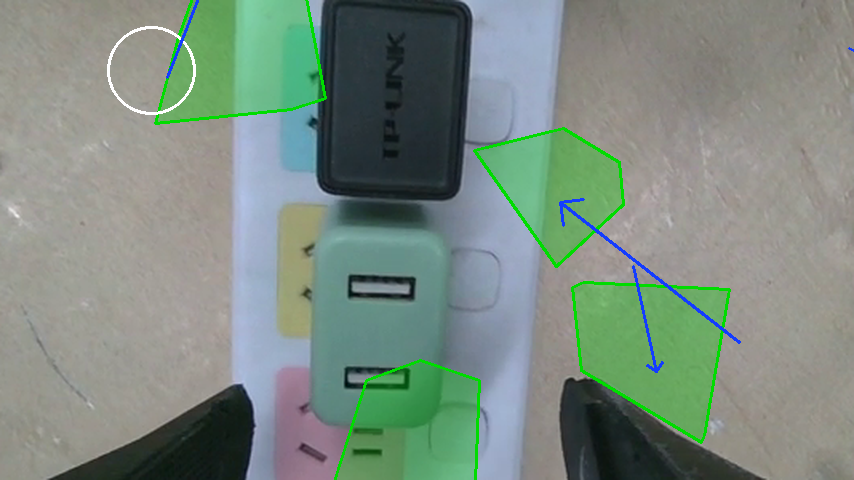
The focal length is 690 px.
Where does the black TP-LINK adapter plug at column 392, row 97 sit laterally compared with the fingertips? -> Something like 0.3 centimeters to the left.
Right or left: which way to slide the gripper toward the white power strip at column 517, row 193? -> Pretty sure it's right.
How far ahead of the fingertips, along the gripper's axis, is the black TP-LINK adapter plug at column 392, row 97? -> About 2.2 centimeters along the axis.
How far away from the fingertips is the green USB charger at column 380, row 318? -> That's about 2.6 centimeters.
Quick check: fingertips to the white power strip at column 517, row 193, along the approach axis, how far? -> It's 5.2 centimeters.
